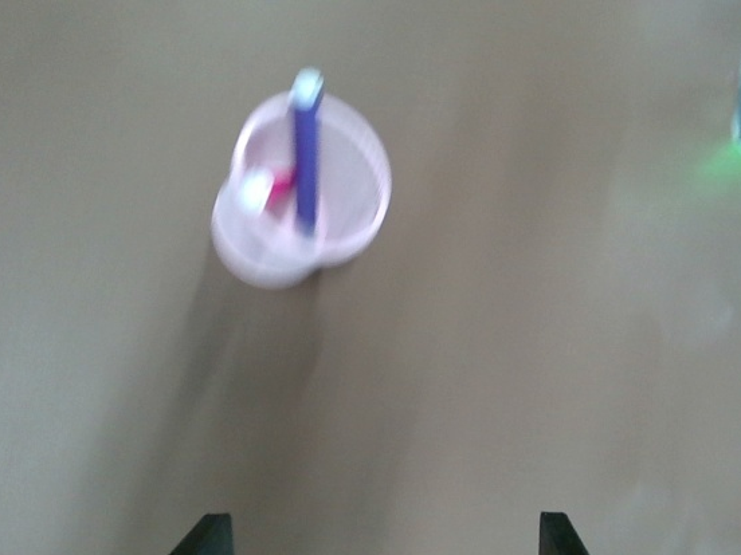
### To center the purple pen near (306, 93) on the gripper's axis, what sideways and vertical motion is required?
4.4 centimeters left, 16.7 centimeters up

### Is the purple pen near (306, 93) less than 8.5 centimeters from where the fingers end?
no

